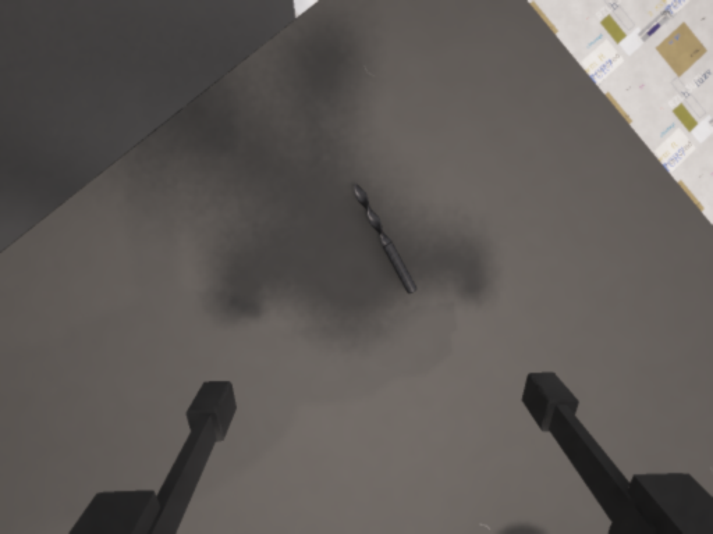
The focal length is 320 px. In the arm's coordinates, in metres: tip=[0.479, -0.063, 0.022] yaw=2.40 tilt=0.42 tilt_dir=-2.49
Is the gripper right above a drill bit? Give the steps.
Drill bit: at (386, 242)
Spot straight below the gripper: (362, 353)
Error right in the image ≈ 0.014 m
Error up in the image ≈ 0.062 m
Image right, in the arm's axes = (cos(yaw), sin(yaw)) = (cos(2.40), sin(2.40)) = (-0.737, 0.675)
Image up, in the arm's axes = (-sin(yaw), cos(yaw)) = (-0.675, -0.737)
Move = error right · image right + error up · image up = 0.014 · (-0.737, 0.675) + 0.062 · (-0.675, -0.737) = (-0.052, -0.036) m
Goal = tip + move = (0.479, -0.063) + (-0.052, -0.036) = (0.427, -0.099) m
Distance to move = √((-0.052)² + (-0.036)²) = 0.063 m
Lined up (within 0.02 m)? 0.063 ≥ 0.02, so no
